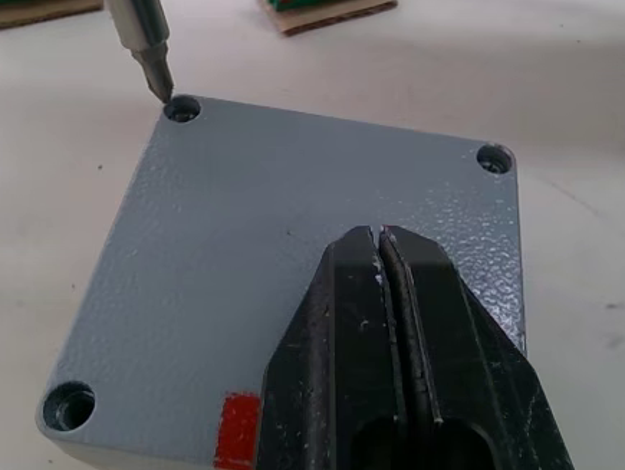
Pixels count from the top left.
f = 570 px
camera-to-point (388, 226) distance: 0.101 metres
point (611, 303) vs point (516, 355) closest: point (516, 355)
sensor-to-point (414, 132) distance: 0.122 metres
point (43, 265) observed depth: 0.157 metres
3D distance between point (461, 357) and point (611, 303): 0.123 metres
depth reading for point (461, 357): 0.065 metres
